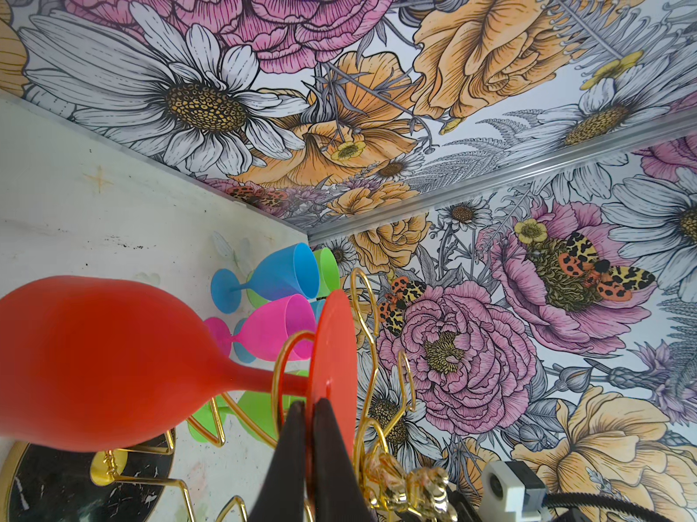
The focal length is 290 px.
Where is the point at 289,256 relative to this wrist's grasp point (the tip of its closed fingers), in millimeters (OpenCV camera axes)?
(-76, -55, 332)

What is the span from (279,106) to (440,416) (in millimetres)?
754

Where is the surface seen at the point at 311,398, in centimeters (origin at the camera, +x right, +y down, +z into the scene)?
(-1.2, 3.8, 8.7)

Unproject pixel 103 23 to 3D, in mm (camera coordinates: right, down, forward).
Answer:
(-229, -207, 240)

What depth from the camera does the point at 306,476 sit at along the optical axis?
7.6 centimetres

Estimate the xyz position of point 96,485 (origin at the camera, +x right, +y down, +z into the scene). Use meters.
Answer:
(-0.240, 0.201, 0.257)

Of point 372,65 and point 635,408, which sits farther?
point 635,408

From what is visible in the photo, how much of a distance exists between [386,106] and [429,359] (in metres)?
0.597

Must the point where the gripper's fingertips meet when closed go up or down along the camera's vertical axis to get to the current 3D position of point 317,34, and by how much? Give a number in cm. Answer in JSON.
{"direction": "up", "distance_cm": 28.0}

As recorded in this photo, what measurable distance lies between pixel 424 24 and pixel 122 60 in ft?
1.086

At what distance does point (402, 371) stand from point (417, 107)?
0.606 m

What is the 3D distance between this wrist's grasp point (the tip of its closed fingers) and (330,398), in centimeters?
1.3

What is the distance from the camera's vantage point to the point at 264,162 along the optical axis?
50.9 centimetres

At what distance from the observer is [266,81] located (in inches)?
13.73

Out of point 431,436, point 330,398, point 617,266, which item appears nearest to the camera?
point 330,398

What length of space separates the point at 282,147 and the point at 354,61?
177 millimetres

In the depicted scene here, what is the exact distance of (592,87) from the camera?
1.760 feet

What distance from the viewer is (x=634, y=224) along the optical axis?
0.702 metres

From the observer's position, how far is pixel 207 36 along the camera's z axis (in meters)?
0.279

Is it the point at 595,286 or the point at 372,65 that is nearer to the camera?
the point at 372,65

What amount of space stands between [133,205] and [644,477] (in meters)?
1.011

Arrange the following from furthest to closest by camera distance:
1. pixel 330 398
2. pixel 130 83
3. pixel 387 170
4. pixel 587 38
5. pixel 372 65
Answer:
pixel 387 170
pixel 587 38
pixel 372 65
pixel 130 83
pixel 330 398

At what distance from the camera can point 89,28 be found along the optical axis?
239 mm

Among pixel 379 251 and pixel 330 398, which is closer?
pixel 330 398

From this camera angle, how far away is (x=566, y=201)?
29.31 inches

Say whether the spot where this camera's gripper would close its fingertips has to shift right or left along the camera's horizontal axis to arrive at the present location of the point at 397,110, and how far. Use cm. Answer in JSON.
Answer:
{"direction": "right", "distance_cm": 8.7}

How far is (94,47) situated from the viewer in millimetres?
256
